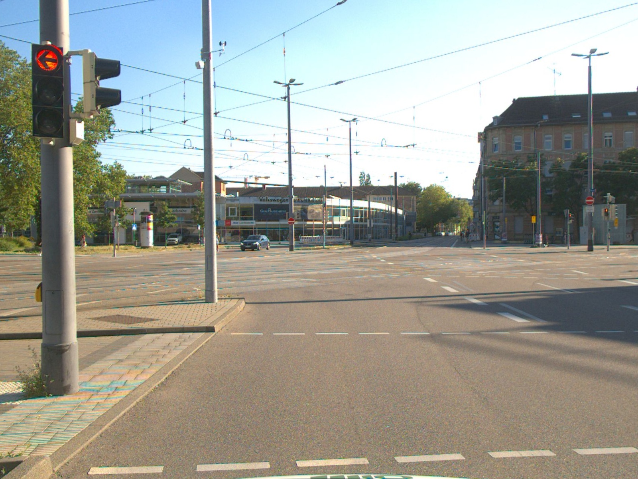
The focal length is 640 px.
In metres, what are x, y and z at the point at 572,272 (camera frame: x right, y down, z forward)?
(10.03, 1.24, 25.40)

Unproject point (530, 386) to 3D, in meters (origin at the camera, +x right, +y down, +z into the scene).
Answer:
(2.23, 1.47, 6.77)

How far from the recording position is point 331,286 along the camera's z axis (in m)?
19.1

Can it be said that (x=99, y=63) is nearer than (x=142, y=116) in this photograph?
Yes

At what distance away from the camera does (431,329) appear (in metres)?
11.1

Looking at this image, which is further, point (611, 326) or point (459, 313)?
point (459, 313)

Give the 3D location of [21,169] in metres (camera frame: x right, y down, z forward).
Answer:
(-32.15, -7.27, 70.02)

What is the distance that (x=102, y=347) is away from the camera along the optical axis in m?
8.95

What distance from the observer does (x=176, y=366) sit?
24.6 ft

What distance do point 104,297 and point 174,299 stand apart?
205cm

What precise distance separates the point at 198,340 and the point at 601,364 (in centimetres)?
545

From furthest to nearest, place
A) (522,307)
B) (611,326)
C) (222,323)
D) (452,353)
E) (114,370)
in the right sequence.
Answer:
1. (522,307)
2. (611,326)
3. (222,323)
4. (452,353)
5. (114,370)

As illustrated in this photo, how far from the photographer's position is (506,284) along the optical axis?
65.0 feet

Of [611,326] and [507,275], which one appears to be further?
[507,275]

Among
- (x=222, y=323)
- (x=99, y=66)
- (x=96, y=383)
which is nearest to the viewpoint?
(x=99, y=66)

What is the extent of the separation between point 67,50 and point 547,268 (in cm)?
2463

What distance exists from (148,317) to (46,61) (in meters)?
6.16

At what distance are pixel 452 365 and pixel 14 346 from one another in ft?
20.0

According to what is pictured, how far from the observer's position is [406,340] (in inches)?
388

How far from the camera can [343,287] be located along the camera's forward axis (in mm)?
18731

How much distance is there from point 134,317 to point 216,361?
12.7ft

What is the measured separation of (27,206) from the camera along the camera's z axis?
2534 inches

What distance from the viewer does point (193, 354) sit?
8.31 meters
